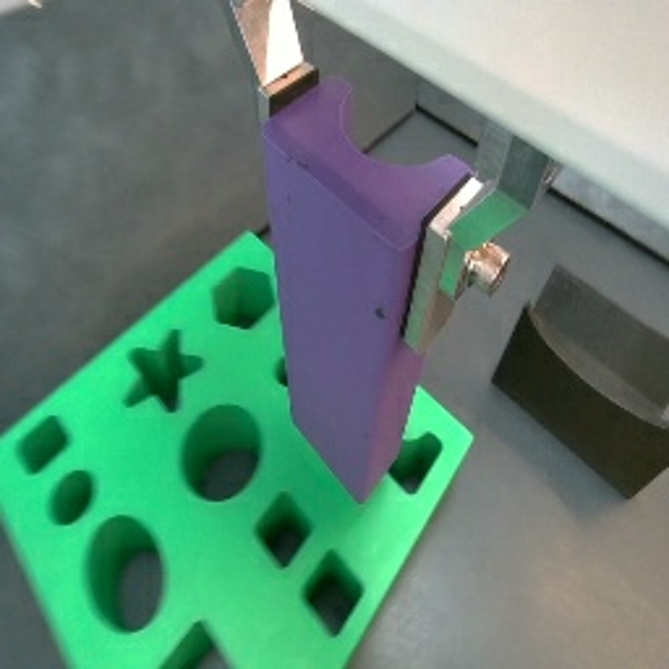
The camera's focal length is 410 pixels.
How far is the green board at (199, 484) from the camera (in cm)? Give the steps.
True span ≈ 22.6 cm
Edge pixels: (78, 374), (362, 634)
Apparent span = √((362 − 78)² + (634 − 374)²) = 385 px
Depth = focal length × true span / apparent span = 410 × 22.6 / 385 = 24.1 cm
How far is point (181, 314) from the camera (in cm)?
31.2
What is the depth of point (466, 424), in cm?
33.0
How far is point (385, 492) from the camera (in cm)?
25.0
